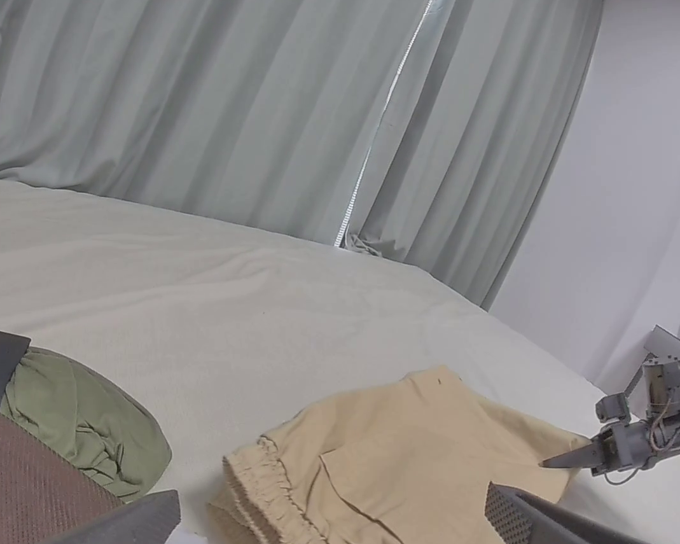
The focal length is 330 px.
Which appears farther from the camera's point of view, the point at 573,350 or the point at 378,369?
the point at 573,350

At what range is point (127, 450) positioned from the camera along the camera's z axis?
0.562 feet

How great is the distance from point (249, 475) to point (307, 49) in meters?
1.26

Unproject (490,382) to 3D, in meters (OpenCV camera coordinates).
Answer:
(0.300, 0.209, 0.592)

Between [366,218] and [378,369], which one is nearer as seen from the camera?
[378,369]

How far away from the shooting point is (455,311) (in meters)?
1.10

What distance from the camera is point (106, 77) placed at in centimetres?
77.5

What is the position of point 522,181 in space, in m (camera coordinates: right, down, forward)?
(1.118, -0.585, 1.898)

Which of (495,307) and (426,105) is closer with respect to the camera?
(426,105)

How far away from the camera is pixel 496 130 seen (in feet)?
5.48

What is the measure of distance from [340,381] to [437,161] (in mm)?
1374

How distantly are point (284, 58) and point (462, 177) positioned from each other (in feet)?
3.49

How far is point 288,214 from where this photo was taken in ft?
4.26

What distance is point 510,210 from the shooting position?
195.3cm

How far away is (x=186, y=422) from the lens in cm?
24.9

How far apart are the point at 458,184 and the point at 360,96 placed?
74.3 centimetres

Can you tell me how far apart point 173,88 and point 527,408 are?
1271 mm

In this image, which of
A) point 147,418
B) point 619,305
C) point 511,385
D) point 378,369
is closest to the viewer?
point 147,418

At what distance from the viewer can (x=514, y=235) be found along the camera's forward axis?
2032 millimetres

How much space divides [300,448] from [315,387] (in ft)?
0.58

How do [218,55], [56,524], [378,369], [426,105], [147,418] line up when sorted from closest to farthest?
[56,524], [147,418], [378,369], [218,55], [426,105]

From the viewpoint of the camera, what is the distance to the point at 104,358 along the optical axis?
0.902 feet

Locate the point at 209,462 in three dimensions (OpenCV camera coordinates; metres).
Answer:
(-0.104, 0.148, 0.220)
